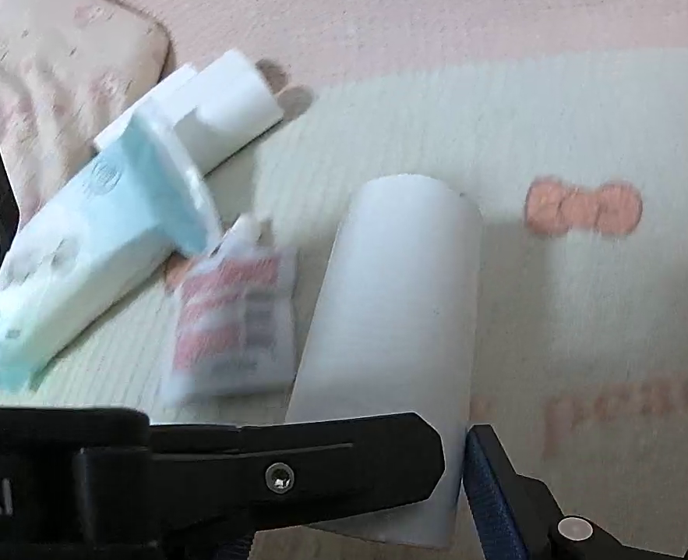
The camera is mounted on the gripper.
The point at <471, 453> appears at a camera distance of 10 cm.
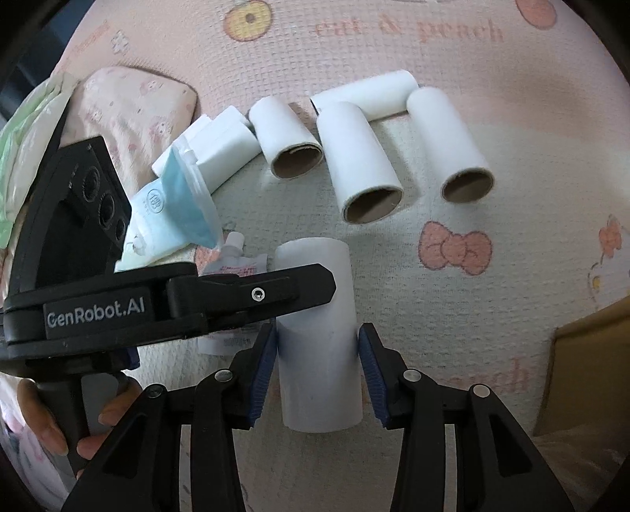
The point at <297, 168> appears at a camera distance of 23 cm.
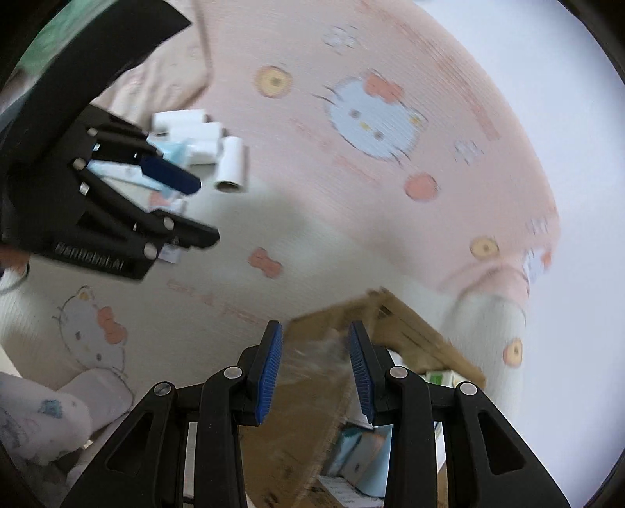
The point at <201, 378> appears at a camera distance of 28 cm.
